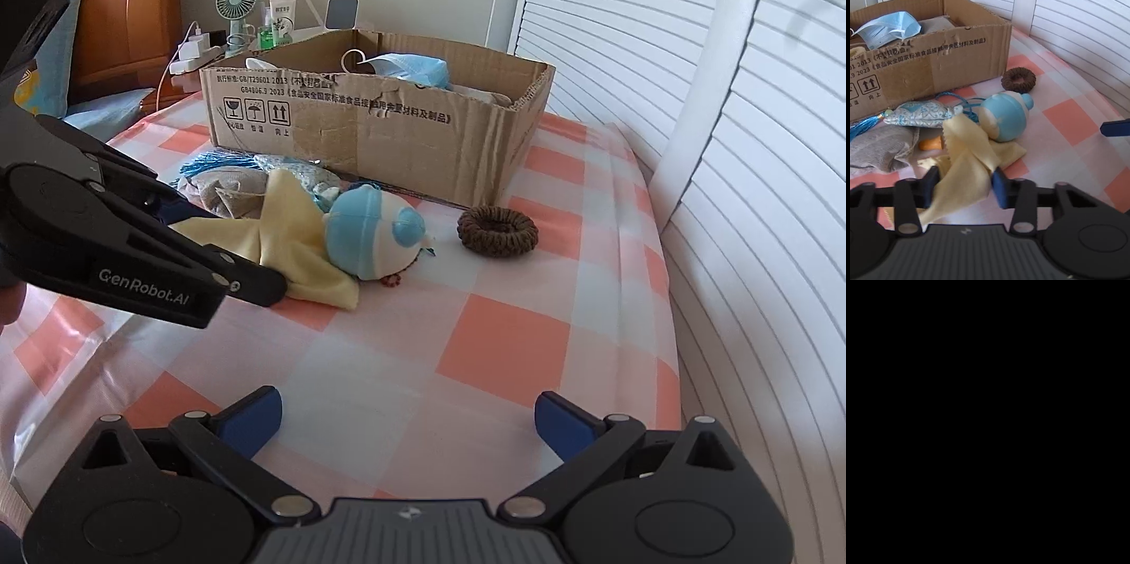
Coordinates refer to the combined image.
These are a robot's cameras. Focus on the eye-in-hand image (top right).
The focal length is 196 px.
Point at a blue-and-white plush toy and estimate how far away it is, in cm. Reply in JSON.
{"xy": [1002, 118], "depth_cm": 16.0}
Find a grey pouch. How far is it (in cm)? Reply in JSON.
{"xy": [876, 147], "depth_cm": 15.5}
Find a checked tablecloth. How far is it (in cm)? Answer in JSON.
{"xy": [1068, 118], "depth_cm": 20.7}
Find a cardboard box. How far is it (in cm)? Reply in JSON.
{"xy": [921, 73], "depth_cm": 19.5}
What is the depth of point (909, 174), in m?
0.165
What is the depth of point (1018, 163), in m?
0.175
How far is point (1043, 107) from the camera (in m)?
0.220
